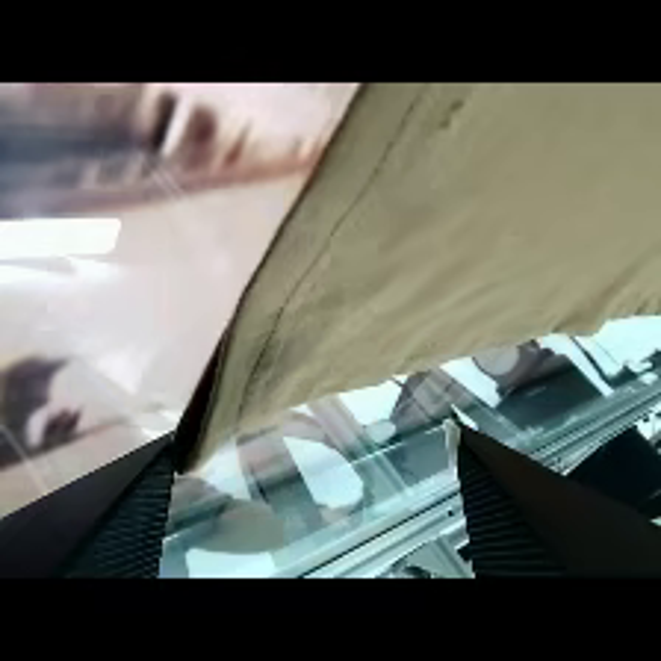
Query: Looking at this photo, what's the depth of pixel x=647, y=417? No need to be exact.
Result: Roughly 75cm.
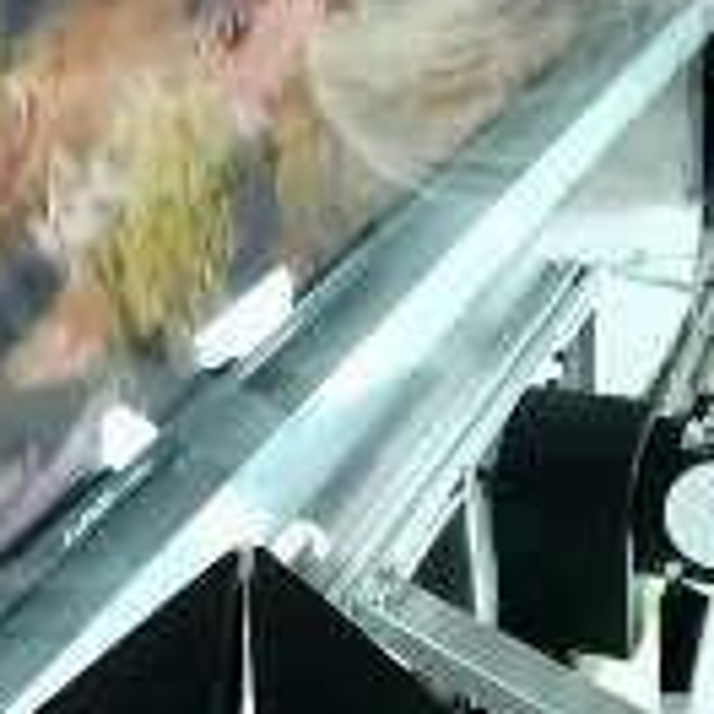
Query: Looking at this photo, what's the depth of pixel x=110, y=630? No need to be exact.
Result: Roughly 41cm.
